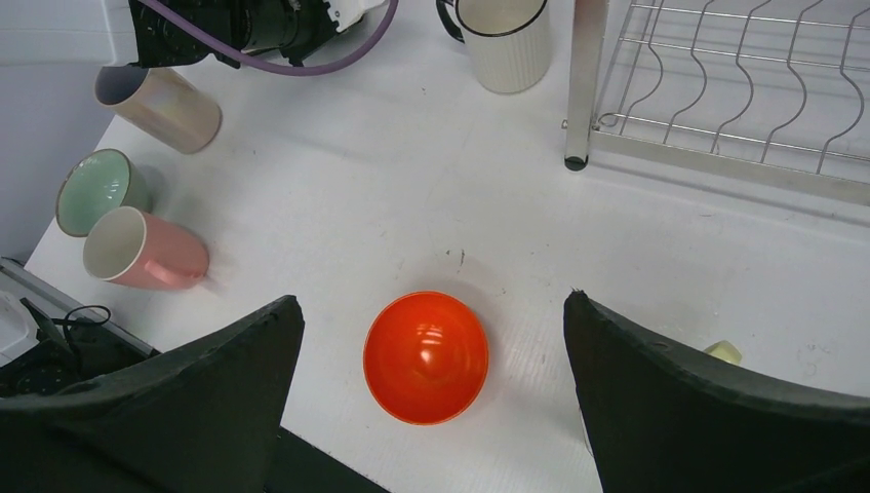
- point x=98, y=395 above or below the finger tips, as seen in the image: below
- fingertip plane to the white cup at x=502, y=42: 34 centimetres
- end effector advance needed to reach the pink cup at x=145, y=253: 20 centimetres
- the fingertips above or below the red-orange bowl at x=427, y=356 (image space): above
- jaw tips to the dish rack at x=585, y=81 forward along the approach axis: 23 centimetres
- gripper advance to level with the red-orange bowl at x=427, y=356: 11 centimetres
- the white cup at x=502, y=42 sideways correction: 6 centimetres to the right
